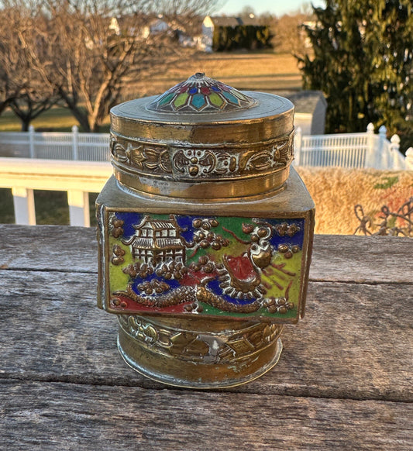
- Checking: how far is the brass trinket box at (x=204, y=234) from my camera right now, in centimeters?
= 26.1
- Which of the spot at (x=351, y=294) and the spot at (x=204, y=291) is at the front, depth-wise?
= spot at (x=204, y=291)
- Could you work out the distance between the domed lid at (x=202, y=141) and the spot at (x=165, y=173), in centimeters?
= 1.8
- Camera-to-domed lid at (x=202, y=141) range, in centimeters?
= 25.2
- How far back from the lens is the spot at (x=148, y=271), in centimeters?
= 26.8
